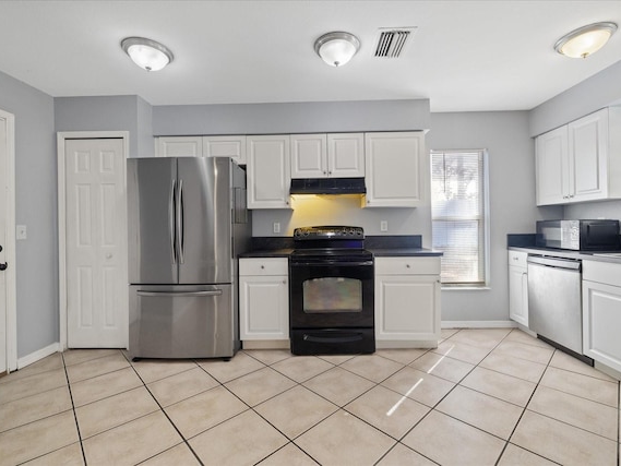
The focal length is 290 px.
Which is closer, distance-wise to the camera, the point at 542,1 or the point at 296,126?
the point at 542,1

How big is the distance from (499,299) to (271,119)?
325cm

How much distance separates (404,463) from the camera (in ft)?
4.55

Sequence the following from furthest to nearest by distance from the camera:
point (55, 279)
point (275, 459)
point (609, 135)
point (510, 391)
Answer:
point (55, 279), point (609, 135), point (510, 391), point (275, 459)

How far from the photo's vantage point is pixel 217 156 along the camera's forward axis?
9.23 feet

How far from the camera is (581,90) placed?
2.61m

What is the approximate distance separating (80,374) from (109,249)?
1.10 m

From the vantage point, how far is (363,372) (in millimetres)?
2283

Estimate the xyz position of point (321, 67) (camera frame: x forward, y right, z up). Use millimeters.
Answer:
(2378, 92, 1367)

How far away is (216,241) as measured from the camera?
2554mm

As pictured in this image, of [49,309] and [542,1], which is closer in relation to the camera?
[542,1]

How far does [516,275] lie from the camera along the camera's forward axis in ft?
10.2

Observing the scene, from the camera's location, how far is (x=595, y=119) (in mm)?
2514

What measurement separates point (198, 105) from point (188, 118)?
0.17 meters

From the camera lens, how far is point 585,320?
2.29 meters

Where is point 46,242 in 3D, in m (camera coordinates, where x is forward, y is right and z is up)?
(2.78, -2.48, -0.09)

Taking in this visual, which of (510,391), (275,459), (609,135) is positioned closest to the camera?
(275,459)

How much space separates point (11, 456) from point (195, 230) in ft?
5.38

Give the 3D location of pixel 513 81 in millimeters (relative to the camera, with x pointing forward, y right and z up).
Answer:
(2611, 1876, 1400)

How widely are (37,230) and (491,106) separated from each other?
15.5ft

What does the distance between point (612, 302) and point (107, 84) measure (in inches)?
178

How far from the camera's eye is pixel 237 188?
9.07 ft
